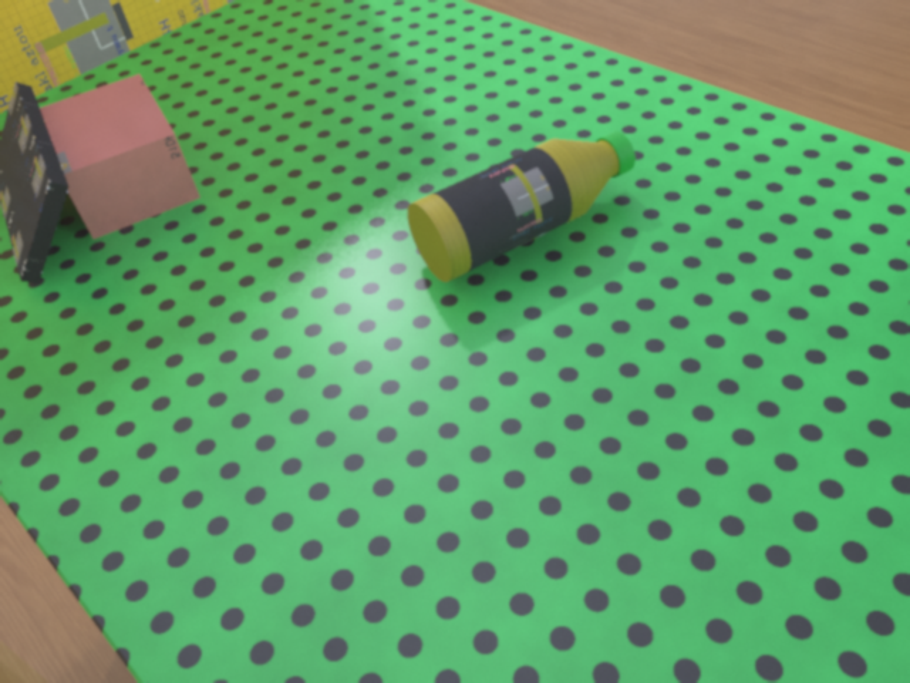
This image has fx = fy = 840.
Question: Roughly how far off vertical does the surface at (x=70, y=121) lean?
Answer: 90 degrees

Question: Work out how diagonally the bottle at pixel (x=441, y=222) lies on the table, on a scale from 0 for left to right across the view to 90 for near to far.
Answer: 31 degrees

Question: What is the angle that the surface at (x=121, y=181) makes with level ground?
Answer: 90 degrees

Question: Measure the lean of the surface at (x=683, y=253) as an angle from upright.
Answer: 90 degrees

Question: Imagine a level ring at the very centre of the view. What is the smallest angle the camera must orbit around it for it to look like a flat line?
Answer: 46 degrees

